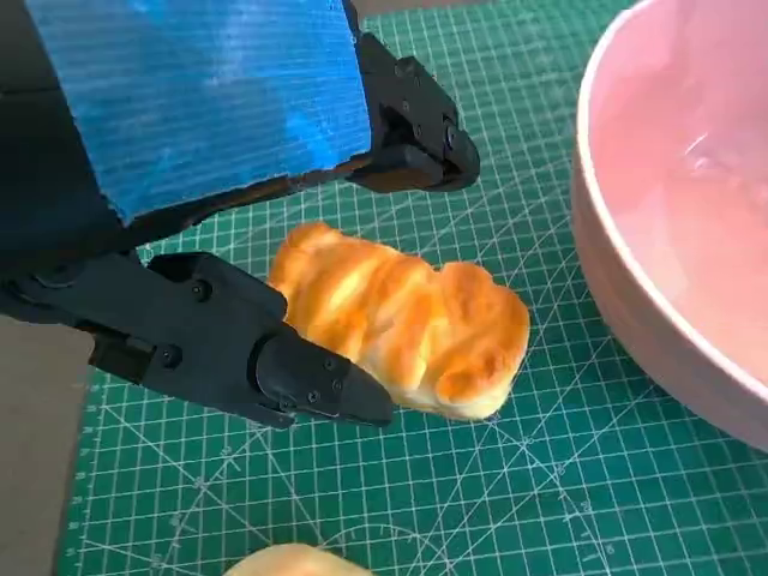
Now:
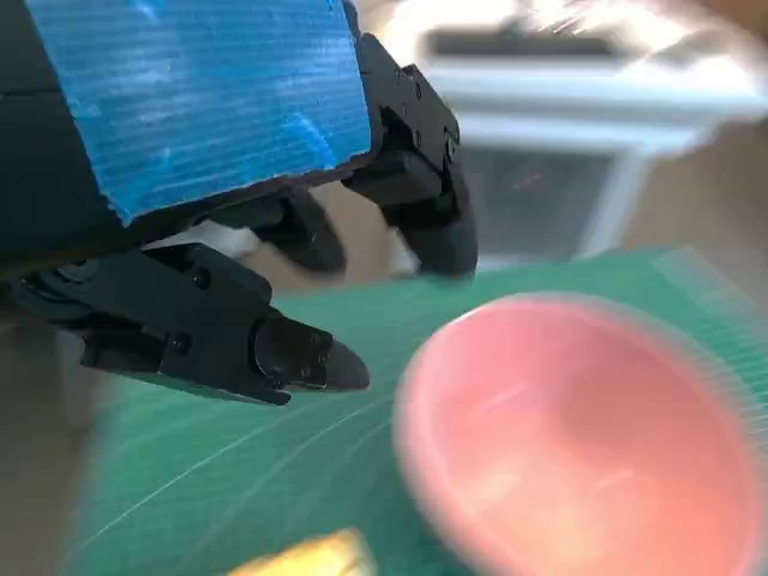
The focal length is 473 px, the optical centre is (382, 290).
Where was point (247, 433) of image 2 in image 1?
[277, 225]
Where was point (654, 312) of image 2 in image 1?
out of view
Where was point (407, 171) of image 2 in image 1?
on the gripper
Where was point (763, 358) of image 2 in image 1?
out of view
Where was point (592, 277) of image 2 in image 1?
out of view
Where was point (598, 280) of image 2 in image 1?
out of view
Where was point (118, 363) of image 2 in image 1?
on the gripper
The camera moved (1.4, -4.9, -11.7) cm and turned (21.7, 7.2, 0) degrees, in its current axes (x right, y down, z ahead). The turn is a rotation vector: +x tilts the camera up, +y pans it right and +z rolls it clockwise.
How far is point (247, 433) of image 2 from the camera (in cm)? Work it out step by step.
Match in image 1: (277, 225)
Lens distortion: small
With the camera's turn undone = (277, 225) rotated by (-21.7, -7.2, 0) degrees = (209, 408)
Parallax in x = 209 - 247 = -38 px
Pixels from centre = 209 - 382 = -173 px
Depth = (focal length * move right - pixels from centre * move ahead) / parallax = (473 * 1.4 - (-173) * (-11.7)) / (-38) = (662.2 - 2024.1) / (-38) = -1361.9 / (-38) = 35.8 cm
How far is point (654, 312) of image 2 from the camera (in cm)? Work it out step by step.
Match in image 1: out of view, so can't triangulate
Depth: about 46.0 cm
